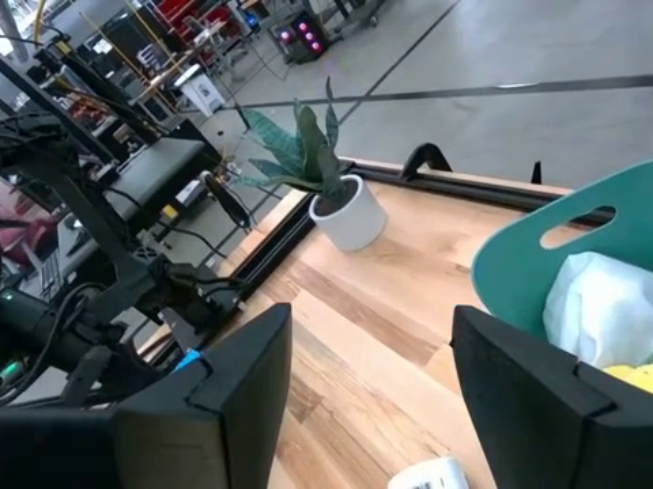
the spot at (370, 285) camera range: 0.6 meters
distance between the spot at (168, 328) and the spot at (354, 406): 0.5 meters
depth margin the spot at (369, 114) over the spot at (509, 128): 1.1 meters
the spot at (354, 406) camera distance: 0.5 meters
